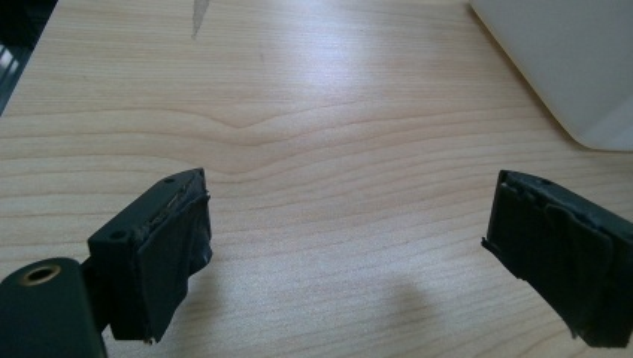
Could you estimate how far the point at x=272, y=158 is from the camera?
roughly 13.3 cm
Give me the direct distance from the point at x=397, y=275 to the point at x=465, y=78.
roughly 13.6 cm
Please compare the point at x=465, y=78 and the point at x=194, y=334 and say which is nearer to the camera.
the point at x=194, y=334
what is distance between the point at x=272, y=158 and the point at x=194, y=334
roughly 6.9 cm
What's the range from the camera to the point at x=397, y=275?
roughly 11.3 cm
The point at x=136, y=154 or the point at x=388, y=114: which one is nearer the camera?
the point at x=136, y=154
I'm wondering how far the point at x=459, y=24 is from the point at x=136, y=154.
roughly 22.5 cm
